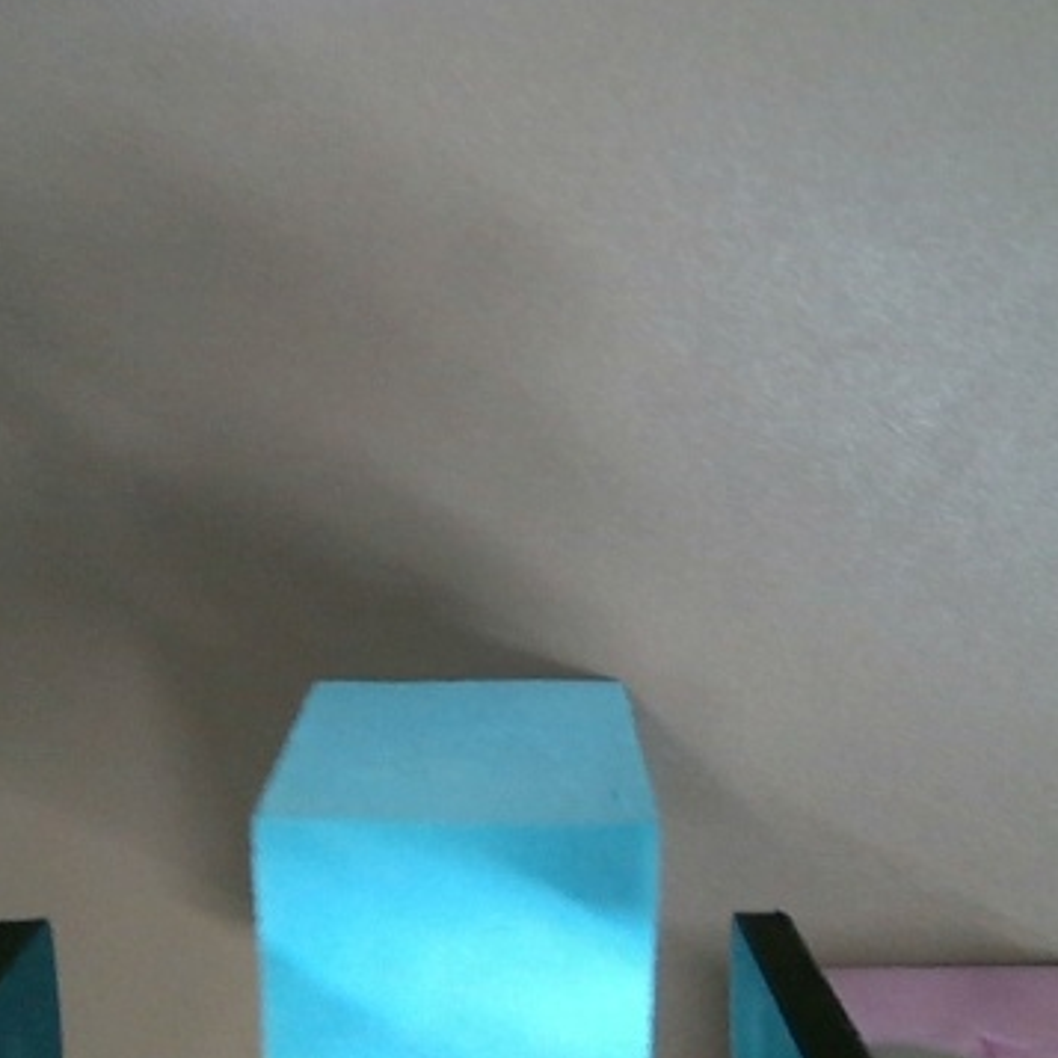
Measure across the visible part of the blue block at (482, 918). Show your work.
Physical size ~ 5.9 cm
Endpoints: (259, 918), (653, 918)
Size in pixels = 653 - 259 = 394 px
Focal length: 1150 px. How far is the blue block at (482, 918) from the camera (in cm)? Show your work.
Distance = focal length * physical size / size in pixels = 1150 * 5.9 / 394 = 17.2 cm
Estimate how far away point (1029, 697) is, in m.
0.221
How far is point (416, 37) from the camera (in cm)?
20.2
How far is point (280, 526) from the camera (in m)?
0.221
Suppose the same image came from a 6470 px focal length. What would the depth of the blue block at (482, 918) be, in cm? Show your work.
Distance = focal length * physical size / size in pixels = 6470 * 5.9 / 394 = 96.9 cm
